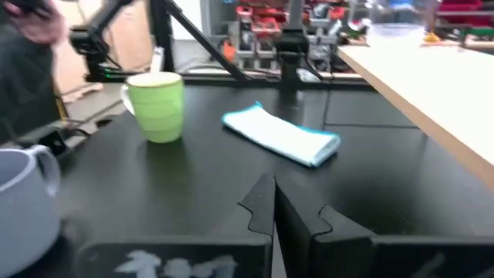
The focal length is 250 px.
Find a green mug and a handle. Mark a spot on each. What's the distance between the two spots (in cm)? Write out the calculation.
Green mug: at (151, 93), depth ≈ 39.0 cm
Handle: at (38, 150), depth ≈ 26.1 cm
Gap in the image plane ≈ 10.9 cm
Depth gap = 39.0 − 26.1 = 12.9 cm
Straight-line distance = √(gap in the image plane² + depth gap²) = √(10.9² + 12.9²) = 16.9 cm
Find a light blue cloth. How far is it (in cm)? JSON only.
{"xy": [307, 145], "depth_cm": 41.1}
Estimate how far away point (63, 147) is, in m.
0.386
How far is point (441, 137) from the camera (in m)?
0.166
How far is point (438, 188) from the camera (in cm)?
32.7
